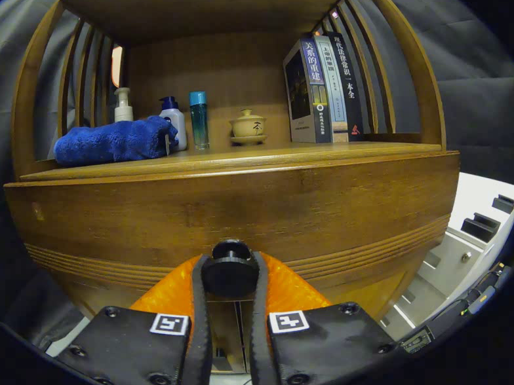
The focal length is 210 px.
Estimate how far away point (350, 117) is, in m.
0.338
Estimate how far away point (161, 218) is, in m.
0.146
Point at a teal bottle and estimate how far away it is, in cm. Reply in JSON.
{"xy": [199, 120], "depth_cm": 47.4}
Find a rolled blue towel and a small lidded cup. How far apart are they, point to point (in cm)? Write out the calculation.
Rolled blue towel: pixel (114, 141), depth ≈ 24.5 cm
Small lidded cup: pixel (248, 125), depth ≈ 46.8 cm
Difference in the image plane ≈ 20.4 cm
Depth difference = 46.8 − 24.5 = 22.3 cm
Total distance = √(difference in the image plane² + depth difference²) = √(20.4² + 22.3²) = 30.2 cm
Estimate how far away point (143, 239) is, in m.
0.148
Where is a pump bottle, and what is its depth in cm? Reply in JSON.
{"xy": [123, 105], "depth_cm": 44.7}
